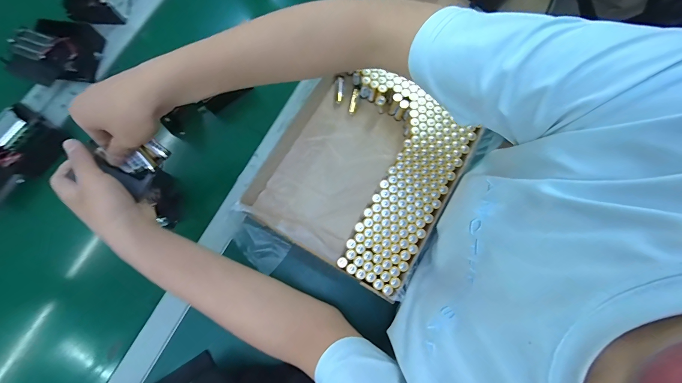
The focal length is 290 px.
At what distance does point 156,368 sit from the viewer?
41.9 cm

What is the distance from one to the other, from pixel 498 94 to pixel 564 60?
1.71 inches

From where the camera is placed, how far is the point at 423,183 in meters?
0.422

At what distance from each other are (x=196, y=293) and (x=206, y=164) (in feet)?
0.877

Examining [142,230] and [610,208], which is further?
[142,230]

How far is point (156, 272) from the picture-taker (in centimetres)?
32.7

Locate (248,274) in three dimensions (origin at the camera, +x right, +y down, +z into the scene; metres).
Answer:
(-0.117, 0.106, 0.369)

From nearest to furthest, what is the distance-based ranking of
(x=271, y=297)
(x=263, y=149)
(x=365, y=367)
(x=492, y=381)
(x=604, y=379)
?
(x=604, y=379) → (x=492, y=381) → (x=365, y=367) → (x=271, y=297) → (x=263, y=149)

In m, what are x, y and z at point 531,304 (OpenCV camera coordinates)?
(0.128, 0.076, 0.196)

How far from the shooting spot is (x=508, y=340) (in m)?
0.204

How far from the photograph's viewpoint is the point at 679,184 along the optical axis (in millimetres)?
158

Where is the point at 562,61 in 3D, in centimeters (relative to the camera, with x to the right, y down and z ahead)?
(15.3, -9.0, 20.1)

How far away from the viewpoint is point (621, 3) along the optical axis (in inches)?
26.94

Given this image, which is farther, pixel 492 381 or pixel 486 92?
pixel 486 92

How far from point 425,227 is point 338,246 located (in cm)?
13.3

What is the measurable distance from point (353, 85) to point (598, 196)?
389mm

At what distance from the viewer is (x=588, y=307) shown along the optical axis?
167 millimetres

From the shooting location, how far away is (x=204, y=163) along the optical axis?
52.6 cm

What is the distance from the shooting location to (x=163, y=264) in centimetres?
32.7

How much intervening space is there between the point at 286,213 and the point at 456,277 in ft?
0.851

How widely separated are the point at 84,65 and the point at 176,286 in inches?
16.78

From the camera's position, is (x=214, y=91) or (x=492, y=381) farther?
(x=214, y=91)

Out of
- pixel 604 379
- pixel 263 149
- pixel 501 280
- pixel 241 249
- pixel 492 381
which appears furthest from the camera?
pixel 263 149
